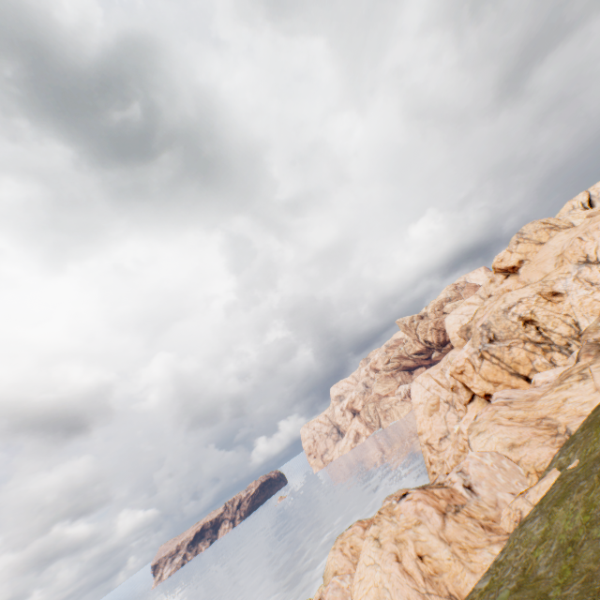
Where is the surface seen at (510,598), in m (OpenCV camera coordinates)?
(9.81, 13.92, 13.98)

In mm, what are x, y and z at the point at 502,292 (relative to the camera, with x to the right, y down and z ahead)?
(43731, -1725, 64938)

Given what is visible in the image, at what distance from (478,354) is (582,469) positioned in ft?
127

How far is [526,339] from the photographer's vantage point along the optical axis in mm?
48219

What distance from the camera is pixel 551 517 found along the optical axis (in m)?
16.8

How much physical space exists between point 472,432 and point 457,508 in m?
13.2

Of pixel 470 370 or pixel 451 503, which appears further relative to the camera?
pixel 470 370

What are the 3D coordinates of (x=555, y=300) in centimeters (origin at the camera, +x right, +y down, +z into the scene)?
(4157, 8, 4881)

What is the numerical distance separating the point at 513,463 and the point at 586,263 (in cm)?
3921

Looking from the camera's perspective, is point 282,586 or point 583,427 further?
point 282,586

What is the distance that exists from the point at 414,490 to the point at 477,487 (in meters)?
4.93

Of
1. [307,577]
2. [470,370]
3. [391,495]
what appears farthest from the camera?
[391,495]

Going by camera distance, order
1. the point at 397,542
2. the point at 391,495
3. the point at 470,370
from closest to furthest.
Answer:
the point at 397,542, the point at 470,370, the point at 391,495

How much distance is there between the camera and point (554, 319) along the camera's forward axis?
47375 millimetres

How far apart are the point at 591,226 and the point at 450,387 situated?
37.3m

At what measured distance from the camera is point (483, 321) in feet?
181

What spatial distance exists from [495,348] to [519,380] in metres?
5.95

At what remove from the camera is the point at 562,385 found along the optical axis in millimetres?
32062

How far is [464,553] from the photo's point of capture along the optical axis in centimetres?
1983

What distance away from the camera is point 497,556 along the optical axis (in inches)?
742

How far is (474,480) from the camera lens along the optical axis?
25156 millimetres

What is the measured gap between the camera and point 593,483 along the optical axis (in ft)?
51.0

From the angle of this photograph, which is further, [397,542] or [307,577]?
[307,577]
